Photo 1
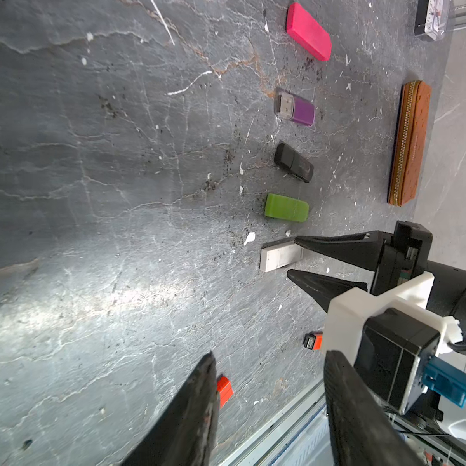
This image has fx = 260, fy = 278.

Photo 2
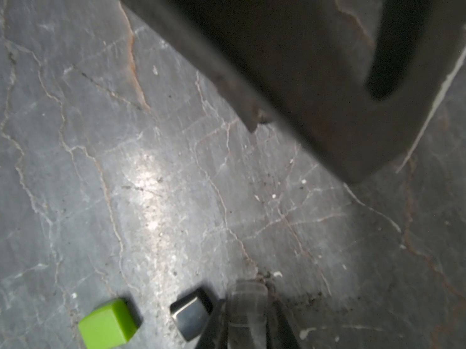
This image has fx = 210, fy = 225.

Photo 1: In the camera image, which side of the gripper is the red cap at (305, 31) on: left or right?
right
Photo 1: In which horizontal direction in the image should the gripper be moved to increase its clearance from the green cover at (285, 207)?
left
